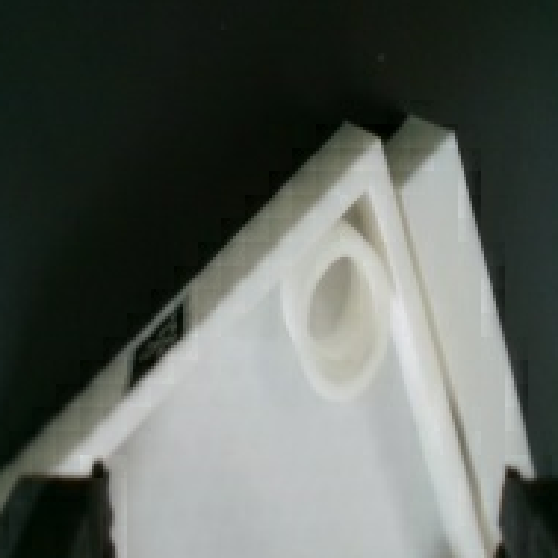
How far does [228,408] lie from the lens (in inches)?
7.24

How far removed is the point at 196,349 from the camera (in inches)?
5.85

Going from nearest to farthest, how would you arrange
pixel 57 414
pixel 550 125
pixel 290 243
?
pixel 290 243, pixel 57 414, pixel 550 125

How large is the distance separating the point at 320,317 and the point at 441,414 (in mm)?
49

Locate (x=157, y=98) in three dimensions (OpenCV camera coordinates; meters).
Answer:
(-0.042, -0.035, 0.162)

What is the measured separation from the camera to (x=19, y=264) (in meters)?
0.16

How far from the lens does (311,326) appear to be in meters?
0.18

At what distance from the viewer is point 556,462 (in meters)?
0.22

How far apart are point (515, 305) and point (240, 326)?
120 millimetres

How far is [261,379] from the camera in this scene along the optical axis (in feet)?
0.61

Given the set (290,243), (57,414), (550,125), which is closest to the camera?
(290,243)

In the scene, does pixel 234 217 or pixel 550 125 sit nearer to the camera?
pixel 234 217

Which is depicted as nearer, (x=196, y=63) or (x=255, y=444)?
(x=196, y=63)

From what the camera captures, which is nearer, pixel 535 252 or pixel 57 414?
pixel 57 414

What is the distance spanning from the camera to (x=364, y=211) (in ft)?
0.53

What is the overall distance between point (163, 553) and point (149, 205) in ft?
0.26

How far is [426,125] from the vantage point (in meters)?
0.17

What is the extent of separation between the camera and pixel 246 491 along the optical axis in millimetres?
191

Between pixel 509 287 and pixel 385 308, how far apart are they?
7.3 cm

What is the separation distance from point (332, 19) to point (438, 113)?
0.159 ft

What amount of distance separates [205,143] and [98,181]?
0.04 metres

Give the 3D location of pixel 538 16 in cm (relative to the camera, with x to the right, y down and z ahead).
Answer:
(10.3, -5.9, 18.6)

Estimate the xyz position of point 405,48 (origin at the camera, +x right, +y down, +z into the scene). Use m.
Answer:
(0.048, -0.049, 0.177)
